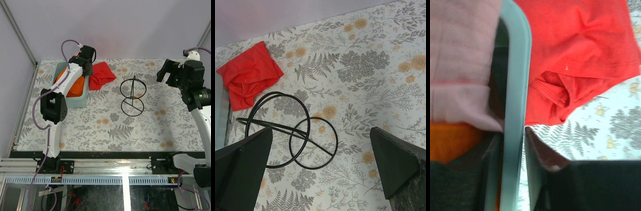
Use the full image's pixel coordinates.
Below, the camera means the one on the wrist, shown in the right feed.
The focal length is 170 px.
From this vantage point, how far off is the pink hat at <436, 53>? (in m)
Answer: 0.106
How far should the hand move laterally to line up with the pink hat at <436, 53>? (in m) Use signs: + is left.
Answer: 0.046
